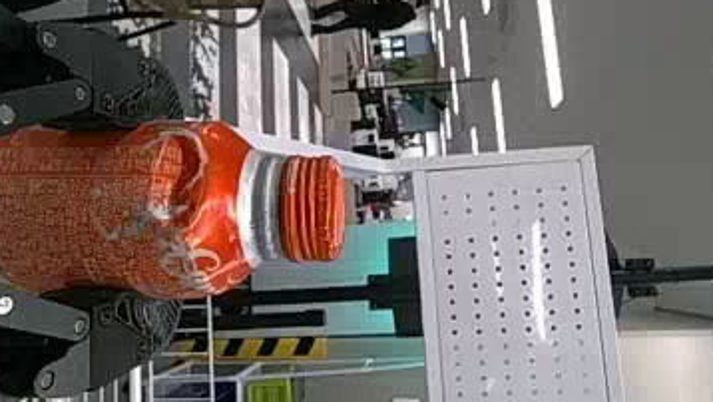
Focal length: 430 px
1. What depth does the camera see the surface at [706, 349] at in cm? A rough figure will do. Answer in JSON.
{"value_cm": 189}
2. What depth would a depth sensor at the camera report for the surface at [568, 249] in cm? A rough figure will do. Answer in JSON.
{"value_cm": 46}
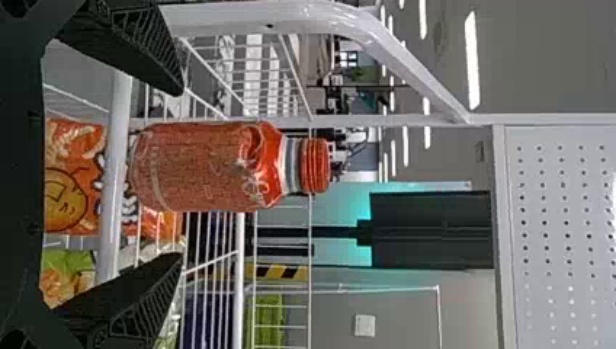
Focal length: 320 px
3. What depth does the camera see the orange bottle at [211, 166] at in cm? A rough figure will do. Answer in JSON.
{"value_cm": 20}
4. What depth would a depth sensor at the camera report for the surface at [401, 327] in cm? A rough figure will do. Answer in JSON.
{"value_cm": 190}
